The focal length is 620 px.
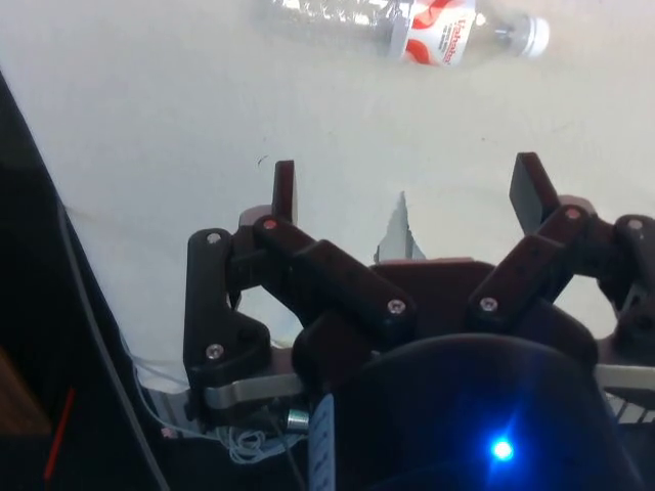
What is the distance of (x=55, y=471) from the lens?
1.108 m

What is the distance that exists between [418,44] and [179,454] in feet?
2.743

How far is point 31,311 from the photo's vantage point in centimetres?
123.4

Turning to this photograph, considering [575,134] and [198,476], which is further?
[198,476]

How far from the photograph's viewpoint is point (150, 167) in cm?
64.9

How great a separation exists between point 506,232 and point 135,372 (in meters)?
0.563

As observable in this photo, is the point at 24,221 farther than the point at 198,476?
Yes

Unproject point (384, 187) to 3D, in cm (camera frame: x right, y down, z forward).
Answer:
(5.9, -7.5, 67.3)

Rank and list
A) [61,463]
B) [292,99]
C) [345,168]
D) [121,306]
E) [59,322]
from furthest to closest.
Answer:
1. [59,322]
2. [61,463]
3. [121,306]
4. [345,168]
5. [292,99]

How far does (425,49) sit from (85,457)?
968mm

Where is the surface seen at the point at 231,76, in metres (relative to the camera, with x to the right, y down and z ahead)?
(-0.090, -0.167, 0.577)

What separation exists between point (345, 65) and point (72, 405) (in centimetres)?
89.4

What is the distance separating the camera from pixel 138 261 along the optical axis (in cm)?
74.8

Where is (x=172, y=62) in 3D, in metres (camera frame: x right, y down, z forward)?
(-0.142, -0.175, 0.567)

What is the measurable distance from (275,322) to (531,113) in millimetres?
418

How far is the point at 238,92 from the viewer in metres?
0.589

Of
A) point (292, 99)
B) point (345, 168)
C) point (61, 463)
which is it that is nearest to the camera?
point (292, 99)

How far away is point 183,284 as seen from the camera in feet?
2.565

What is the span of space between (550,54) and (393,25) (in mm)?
164

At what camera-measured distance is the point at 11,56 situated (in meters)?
0.561

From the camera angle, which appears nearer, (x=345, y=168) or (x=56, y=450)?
(x=345, y=168)

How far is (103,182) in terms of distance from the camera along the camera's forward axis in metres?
0.662

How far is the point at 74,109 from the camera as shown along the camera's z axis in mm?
601
